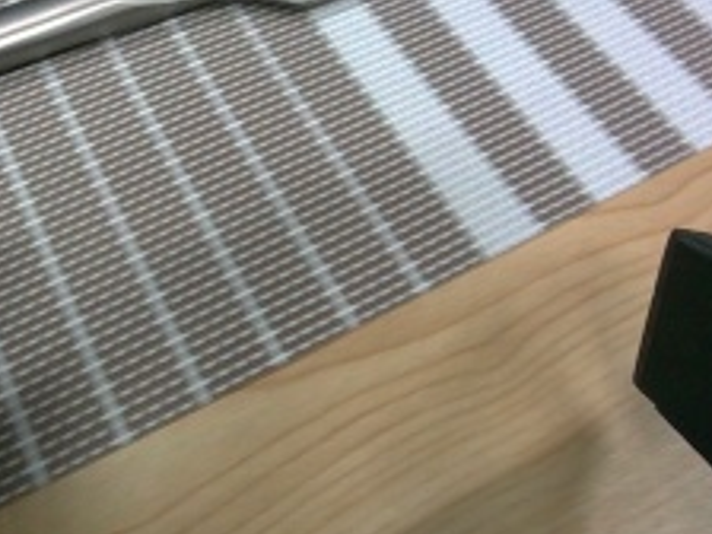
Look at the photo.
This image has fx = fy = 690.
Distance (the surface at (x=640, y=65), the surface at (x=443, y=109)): 40 mm
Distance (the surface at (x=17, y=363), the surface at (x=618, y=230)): 100 mm
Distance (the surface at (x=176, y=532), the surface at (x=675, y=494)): 71 mm
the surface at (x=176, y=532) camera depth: 95 mm
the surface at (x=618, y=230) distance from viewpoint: 124 mm
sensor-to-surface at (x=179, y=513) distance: 96 mm
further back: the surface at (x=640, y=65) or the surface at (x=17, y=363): the surface at (x=640, y=65)
